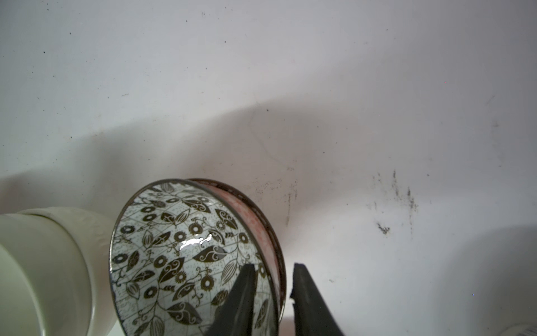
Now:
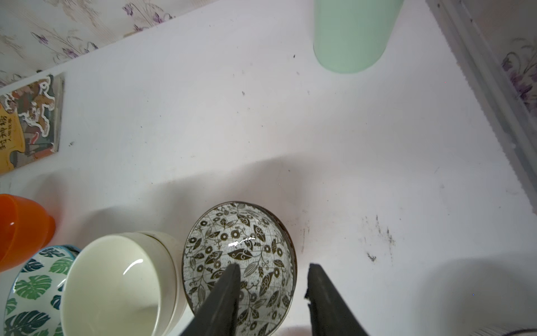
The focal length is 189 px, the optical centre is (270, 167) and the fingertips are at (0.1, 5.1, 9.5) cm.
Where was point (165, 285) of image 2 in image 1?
[58, 310]
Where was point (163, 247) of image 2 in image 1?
[67, 236]
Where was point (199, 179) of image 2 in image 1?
[137, 128]
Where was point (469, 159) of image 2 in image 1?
out of view
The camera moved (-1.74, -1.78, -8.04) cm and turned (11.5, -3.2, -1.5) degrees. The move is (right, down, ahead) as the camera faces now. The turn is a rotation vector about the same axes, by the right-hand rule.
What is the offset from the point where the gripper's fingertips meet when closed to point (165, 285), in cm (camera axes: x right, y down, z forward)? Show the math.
In image 1: (58, 310)
Lens distortion: small
Corrected for the turn = (58, 310) rotated by (-11.5, 3.2, 1.5) degrees = (39, 361)
Parallax in x = 39 - 165 = -126 px
Pixels from centre = 39 - 270 = -231 px
Depth = (focal length × move right - pixels from centre × move ahead) / parallax = (189 × (-1.74) - (-231) × (-8.04)) / (-126) = (-328.86 - 1857.24) / (-126) = -2186.1 / (-126) = 17.3 cm
Right of the camera ≈ -9.7 cm
Down from the camera ≈ 10.1 cm
From the fingertips = (right, down, depth) - fingertips = (-9.7, 10.1, 17.3) - (0.1, 5.1, 9.5) = (-9.8, 5.0, 7.8) cm
Between the fingers? no
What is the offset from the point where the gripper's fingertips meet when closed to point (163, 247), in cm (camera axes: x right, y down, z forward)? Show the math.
In image 1: (67, 236)
Lens distortion: small
Corrected for the turn = (67, 236) rotated by (-11.5, 3.2, 1.5) degrees = (69, 272)
Parallax in x = 69 - 163 = -94 px
Pixels from centre = 69 - 270 = -201 px
Depth = (focal length × move right - pixels from centre × move ahead) / parallax = (189 × (-1.74) - (-201) × (-8.04)) / (-94) = (-328.86 - 1616.04) / (-94) = -1944.9 / (-94) = 20.7 cm
Right of the camera ≈ -11.8 cm
Down from the camera ≈ 8.3 cm
From the fingertips = (right, down, depth) - fingertips = (-11.8, 8.3, 20.7) - (0.1, 5.1, 9.5) = (-11.9, 3.2, 11.2) cm
Between the fingers? no
